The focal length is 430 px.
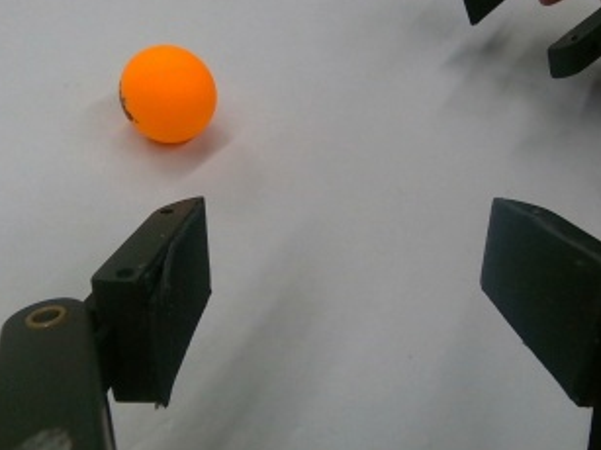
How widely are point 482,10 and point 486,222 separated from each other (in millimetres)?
153

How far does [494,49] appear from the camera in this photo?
303mm

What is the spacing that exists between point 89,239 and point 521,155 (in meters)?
0.225

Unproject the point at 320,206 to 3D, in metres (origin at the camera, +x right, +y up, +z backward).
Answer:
(0.009, 0.008, -0.191)

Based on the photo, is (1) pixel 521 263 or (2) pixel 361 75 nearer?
(1) pixel 521 263

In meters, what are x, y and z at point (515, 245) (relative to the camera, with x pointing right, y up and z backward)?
(0.046, -0.004, -0.090)

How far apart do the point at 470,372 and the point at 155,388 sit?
12.8cm

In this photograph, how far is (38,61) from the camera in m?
0.209

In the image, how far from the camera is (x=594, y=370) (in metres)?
0.070

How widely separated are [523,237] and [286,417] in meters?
0.094

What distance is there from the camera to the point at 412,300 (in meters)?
0.173

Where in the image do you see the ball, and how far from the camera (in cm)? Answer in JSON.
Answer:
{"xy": [167, 94], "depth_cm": 17.0}

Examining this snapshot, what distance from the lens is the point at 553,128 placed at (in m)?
0.262

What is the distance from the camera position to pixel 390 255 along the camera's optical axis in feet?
0.602

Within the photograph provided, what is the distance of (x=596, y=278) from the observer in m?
0.070

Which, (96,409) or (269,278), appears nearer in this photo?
(96,409)

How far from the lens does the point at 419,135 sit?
233mm

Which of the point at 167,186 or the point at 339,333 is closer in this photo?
the point at 339,333
